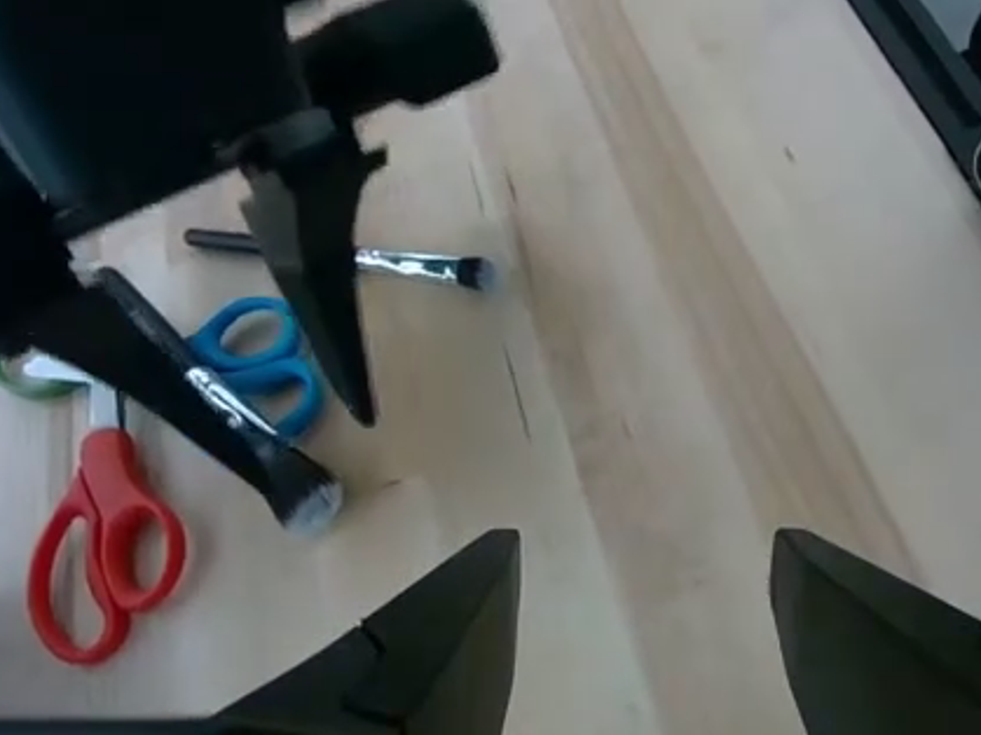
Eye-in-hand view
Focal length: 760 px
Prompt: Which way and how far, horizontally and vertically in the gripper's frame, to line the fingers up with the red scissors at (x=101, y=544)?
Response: left: 168 mm; down: 66 mm

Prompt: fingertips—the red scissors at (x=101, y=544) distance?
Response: roughly 219 mm

